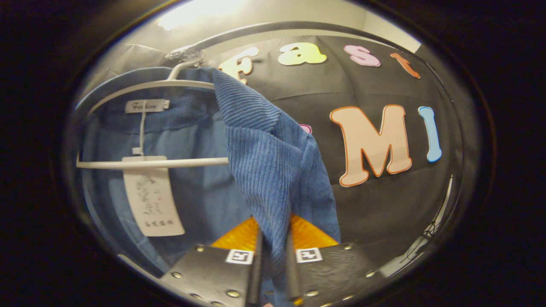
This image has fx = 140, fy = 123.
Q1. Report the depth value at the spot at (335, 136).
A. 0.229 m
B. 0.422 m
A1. B

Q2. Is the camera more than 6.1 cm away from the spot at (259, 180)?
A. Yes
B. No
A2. A

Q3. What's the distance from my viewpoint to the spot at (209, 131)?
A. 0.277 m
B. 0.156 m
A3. B

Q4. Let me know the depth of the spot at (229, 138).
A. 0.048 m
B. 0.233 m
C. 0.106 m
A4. C

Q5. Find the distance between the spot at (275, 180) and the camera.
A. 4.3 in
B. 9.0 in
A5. A

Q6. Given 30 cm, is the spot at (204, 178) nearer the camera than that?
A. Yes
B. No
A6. A

